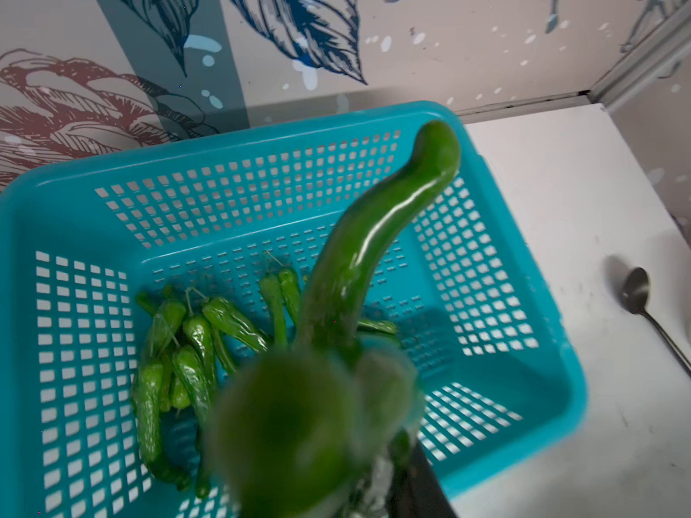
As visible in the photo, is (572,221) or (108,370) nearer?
(108,370)

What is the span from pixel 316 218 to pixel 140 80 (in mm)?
197

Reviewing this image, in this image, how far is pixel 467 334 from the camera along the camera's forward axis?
0.928ft

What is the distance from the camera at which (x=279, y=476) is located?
0.06 meters

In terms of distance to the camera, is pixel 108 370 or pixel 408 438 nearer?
pixel 408 438

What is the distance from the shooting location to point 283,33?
259 mm

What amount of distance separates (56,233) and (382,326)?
0.27 metres

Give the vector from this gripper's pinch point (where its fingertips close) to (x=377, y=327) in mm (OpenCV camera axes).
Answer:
(33, 12, 185)

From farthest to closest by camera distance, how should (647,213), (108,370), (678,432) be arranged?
(647,213) > (678,432) > (108,370)

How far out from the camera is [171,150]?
0.21 metres

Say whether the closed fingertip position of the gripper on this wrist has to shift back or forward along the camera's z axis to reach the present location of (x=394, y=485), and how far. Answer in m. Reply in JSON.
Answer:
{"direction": "back", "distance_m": 0.030}

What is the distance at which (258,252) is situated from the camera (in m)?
0.30

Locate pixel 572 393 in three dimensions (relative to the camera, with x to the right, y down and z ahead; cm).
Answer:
(15.6, 8.6, 20.5)

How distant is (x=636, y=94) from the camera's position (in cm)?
45.8

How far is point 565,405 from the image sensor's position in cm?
20.3

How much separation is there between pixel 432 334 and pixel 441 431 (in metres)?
0.10

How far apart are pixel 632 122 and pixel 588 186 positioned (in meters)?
0.17

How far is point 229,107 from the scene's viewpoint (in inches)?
11.94

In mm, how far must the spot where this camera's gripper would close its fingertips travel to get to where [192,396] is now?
175

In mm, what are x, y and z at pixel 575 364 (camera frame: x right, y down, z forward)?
(163, 70, 212)

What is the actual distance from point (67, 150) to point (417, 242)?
0.37 meters

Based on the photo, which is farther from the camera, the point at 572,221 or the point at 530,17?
the point at 572,221

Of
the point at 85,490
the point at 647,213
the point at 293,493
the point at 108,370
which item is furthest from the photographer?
the point at 647,213

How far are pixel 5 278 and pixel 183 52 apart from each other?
0.667 feet

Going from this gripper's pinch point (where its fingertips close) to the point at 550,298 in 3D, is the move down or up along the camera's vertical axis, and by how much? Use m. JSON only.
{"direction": "up", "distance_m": 0.021}

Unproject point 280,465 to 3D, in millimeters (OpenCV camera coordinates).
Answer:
(-14, 42, 63)

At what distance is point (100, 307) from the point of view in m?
0.22
